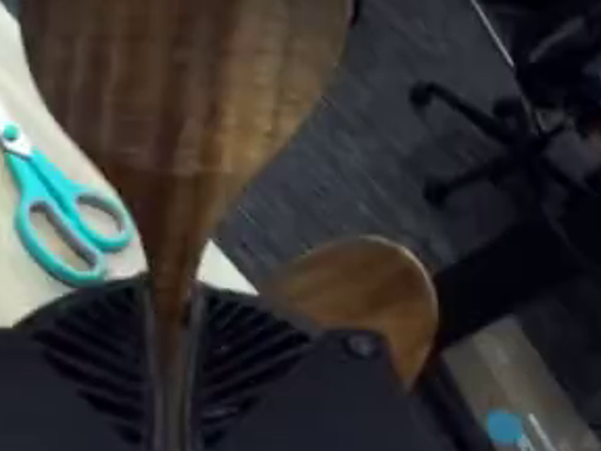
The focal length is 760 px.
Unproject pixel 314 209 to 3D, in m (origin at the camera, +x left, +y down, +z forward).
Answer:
(-0.030, -0.040, 2.003)

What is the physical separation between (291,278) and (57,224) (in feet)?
0.80

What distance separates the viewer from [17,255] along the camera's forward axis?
0.46 m

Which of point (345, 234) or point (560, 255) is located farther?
point (345, 234)

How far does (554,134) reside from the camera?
2.37m

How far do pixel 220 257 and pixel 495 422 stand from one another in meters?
1.48

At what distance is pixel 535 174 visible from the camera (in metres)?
2.56

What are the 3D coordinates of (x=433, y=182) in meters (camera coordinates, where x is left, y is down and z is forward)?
(-0.371, -0.124, 2.304)

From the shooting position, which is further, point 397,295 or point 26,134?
point 26,134

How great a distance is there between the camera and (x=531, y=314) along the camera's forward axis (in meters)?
2.29

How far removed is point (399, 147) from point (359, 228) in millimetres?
407

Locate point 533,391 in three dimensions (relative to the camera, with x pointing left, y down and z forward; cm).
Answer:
(-54.0, 39.5, 193.8)

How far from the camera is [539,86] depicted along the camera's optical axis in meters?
2.09

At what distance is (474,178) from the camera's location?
7.537 ft

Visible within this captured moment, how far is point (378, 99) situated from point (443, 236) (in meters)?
0.49

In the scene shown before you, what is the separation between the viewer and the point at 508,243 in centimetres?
159.6

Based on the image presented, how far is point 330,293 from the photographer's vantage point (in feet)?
0.96

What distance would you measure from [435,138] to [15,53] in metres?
2.05

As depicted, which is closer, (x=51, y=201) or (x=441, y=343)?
(x=51, y=201)

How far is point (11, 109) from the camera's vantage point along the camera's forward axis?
1.687ft

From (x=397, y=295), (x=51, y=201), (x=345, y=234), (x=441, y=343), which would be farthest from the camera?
(x=345, y=234)

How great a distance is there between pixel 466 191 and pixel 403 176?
0.24 m

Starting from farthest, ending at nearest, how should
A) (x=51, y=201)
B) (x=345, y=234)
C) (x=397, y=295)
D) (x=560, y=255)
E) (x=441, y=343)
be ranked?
(x=345, y=234) > (x=441, y=343) > (x=560, y=255) > (x=51, y=201) > (x=397, y=295)
